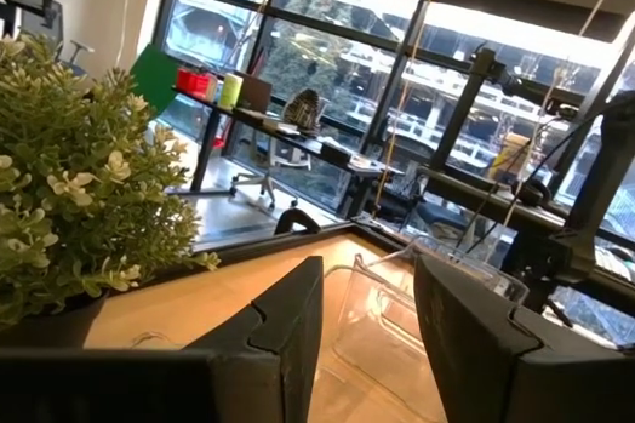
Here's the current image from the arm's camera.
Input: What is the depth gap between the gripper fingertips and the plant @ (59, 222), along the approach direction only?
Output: 8.9 cm
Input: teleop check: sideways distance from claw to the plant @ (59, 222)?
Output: left 14.7 cm
